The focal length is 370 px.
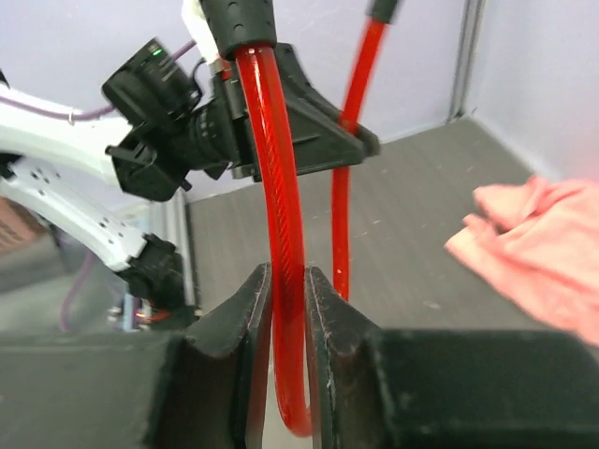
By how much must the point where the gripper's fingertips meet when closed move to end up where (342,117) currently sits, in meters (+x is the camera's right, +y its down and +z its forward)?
(0.034, -0.091, 0.093)

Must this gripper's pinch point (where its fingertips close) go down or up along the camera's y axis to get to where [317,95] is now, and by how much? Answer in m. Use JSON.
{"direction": "up", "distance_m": 0.117}

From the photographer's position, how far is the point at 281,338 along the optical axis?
138 millimetres

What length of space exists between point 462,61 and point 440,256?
49.4 centimetres

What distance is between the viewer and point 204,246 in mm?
762

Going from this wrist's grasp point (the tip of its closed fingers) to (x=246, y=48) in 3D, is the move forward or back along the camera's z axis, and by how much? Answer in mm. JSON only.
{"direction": "back", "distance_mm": 25}

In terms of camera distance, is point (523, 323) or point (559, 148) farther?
point (559, 148)

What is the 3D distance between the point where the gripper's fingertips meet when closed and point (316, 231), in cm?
58.6

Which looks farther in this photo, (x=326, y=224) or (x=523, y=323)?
(x=326, y=224)

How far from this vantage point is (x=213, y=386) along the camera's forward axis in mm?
50

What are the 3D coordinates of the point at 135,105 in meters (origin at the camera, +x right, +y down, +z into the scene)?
(-0.141, -0.109, 0.322)

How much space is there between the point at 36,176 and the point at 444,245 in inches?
25.18

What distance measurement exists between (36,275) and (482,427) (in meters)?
0.957

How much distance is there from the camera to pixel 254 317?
0.091 metres

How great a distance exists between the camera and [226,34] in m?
0.126

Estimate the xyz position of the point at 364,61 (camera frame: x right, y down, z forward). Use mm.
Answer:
(42, -101, 220)

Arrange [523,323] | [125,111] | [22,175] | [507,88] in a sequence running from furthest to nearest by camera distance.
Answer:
[507,88]
[523,323]
[22,175]
[125,111]

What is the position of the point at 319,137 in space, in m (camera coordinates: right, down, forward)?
(0.017, -0.062, 0.247)

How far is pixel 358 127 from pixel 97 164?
0.925ft

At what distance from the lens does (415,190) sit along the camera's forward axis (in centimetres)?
76.3

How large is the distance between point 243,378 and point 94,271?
2.703ft

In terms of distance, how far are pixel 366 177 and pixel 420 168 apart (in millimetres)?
119

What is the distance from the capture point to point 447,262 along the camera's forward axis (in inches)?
24.97

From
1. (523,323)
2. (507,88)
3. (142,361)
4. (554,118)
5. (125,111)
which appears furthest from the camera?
(507,88)

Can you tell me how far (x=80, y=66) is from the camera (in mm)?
657

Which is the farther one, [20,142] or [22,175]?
[22,175]

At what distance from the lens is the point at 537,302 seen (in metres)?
0.541
